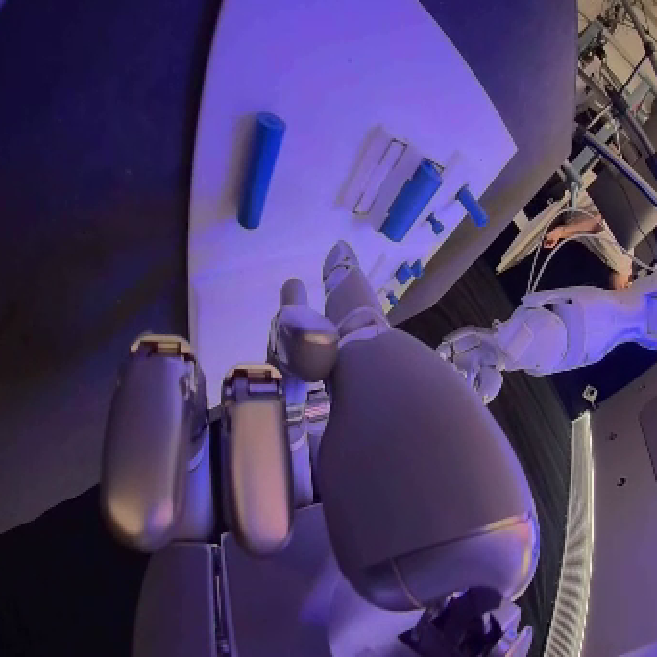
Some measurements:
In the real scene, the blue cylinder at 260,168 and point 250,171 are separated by 0.6 centimeters, point to point.
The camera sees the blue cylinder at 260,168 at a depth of 11.2 centimeters.
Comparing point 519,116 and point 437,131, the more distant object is point 519,116.
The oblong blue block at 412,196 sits 18.4 centimeters from the camera.
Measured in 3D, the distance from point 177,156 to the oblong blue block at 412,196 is 15.8 centimeters.
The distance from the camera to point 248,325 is 24.1 centimeters.
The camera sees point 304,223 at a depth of 18.4 centimeters.
